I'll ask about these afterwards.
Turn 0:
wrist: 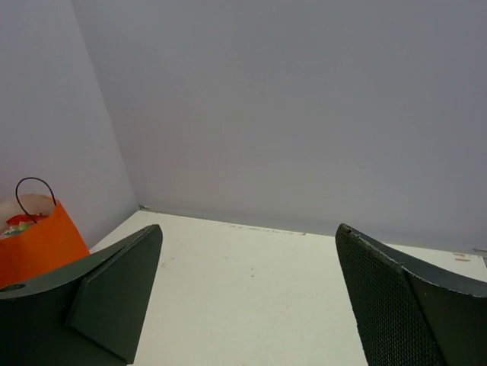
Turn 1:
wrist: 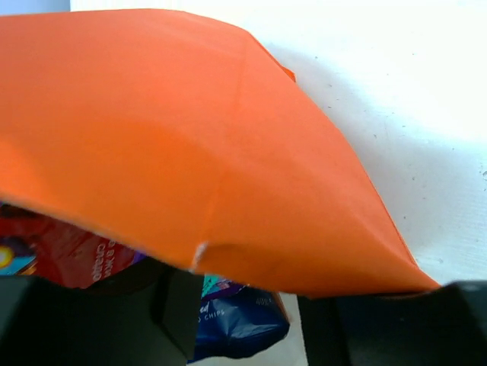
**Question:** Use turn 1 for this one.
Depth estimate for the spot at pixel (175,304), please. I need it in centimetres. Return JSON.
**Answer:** {"estimate_cm": 8.2}

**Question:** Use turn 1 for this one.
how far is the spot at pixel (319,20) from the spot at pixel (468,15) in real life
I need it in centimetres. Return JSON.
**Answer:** {"estimate_cm": 10.5}

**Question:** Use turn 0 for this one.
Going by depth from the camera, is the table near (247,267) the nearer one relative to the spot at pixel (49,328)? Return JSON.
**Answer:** {"estimate": false}

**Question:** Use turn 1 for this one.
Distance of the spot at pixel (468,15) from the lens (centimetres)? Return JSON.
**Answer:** {"estimate_cm": 19.3}

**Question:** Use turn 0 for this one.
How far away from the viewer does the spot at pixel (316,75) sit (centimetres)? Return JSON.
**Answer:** {"estimate_cm": 71.3}

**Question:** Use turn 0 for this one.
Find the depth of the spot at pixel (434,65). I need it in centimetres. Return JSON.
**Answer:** {"estimate_cm": 61.5}

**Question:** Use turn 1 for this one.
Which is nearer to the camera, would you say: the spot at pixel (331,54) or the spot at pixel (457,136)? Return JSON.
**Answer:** {"estimate": "spot at pixel (457,136)"}

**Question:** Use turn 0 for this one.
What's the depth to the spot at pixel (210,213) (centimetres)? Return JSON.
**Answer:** {"estimate_cm": 107.1}

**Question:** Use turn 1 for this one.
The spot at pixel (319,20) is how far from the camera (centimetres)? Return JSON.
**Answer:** {"estimate_cm": 24.7}

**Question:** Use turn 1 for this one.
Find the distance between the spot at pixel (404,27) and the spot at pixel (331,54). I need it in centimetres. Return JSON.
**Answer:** {"estimate_cm": 5.5}

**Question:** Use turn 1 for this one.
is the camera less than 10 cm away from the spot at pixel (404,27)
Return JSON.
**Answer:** {"estimate": false}

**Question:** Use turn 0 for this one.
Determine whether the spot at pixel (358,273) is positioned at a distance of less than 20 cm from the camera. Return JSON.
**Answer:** {"estimate": true}

